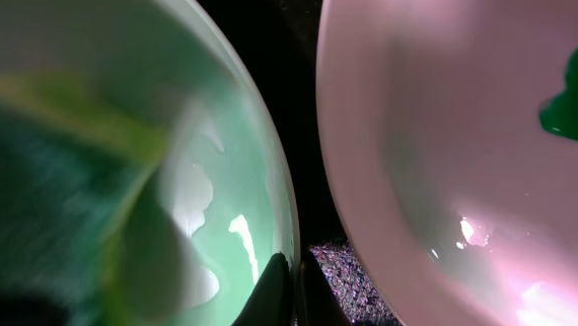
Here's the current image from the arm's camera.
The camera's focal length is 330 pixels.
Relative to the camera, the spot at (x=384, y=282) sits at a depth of 8.8 centimeters.
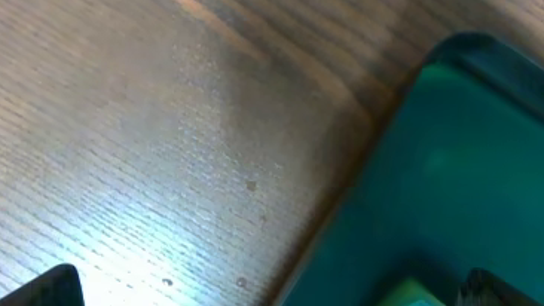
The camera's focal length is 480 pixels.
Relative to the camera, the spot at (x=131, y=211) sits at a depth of 23.9 centimeters.
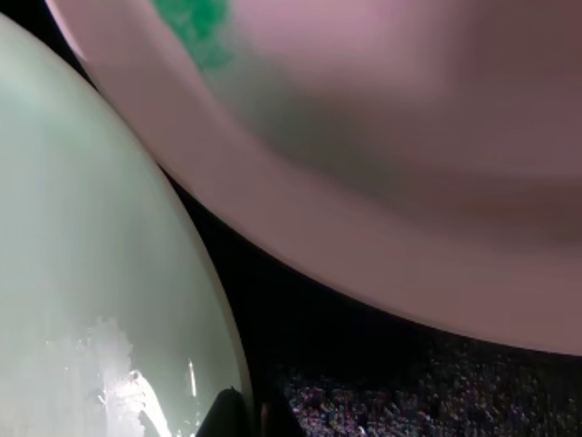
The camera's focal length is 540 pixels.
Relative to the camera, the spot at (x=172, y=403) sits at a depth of 11.5 centimeters.
